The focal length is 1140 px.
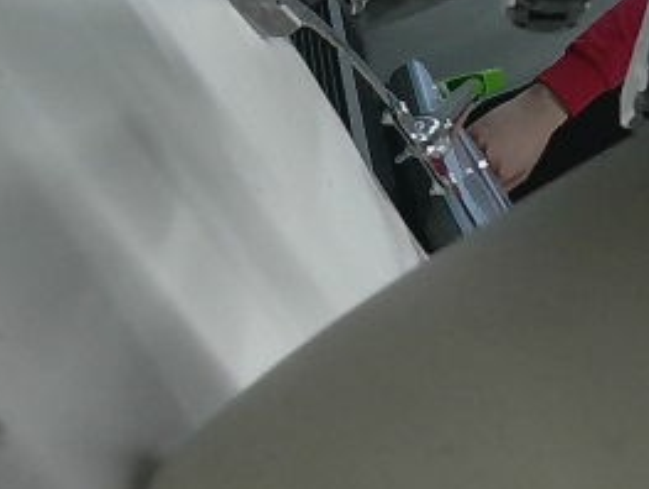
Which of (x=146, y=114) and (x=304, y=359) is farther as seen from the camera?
(x=146, y=114)

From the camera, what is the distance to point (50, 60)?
0.739 feet

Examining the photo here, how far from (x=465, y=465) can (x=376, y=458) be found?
0.48 inches

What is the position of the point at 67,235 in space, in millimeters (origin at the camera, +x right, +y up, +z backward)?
(-43, 1, -196)

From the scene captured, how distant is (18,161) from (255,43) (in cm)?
20.7

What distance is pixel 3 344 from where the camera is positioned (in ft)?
0.532

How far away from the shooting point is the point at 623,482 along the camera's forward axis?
0.126m

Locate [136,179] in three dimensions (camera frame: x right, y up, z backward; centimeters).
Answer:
(-3.8, 1.3, -23.5)

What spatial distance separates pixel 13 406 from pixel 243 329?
0.096 m

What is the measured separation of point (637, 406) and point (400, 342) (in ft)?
0.109

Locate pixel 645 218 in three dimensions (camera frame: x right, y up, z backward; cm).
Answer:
(3.7, 0.3, -13.0)

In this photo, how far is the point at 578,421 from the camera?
12.8 centimetres

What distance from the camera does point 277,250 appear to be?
300 millimetres

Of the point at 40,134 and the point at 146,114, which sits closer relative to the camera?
the point at 40,134

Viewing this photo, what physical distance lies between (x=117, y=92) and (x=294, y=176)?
0.112 meters

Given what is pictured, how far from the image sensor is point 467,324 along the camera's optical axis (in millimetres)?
140

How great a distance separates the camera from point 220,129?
30.6cm

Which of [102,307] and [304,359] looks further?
[102,307]

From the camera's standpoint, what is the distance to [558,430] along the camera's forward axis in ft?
0.425

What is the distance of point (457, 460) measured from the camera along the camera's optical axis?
5.32 inches

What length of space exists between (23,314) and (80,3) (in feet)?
0.344

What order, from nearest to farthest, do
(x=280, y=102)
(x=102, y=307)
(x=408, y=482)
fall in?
(x=408, y=482) → (x=102, y=307) → (x=280, y=102)

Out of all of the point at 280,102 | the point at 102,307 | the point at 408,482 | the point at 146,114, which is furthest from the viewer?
the point at 280,102
